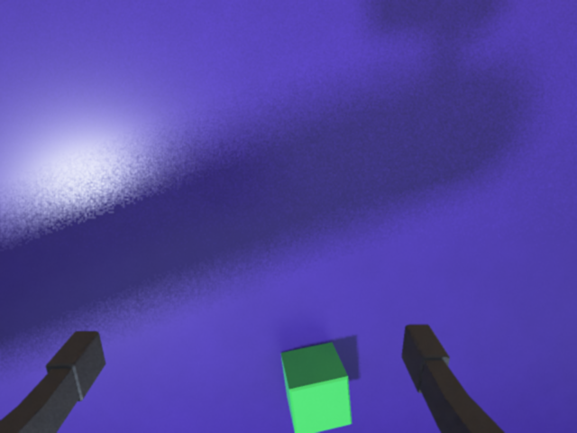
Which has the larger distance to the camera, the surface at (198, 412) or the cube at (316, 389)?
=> the surface at (198, 412)
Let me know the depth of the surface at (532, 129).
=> 28.0 centimetres
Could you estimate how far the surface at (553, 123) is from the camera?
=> 28.1 centimetres
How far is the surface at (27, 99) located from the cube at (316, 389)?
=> 27.2 centimetres
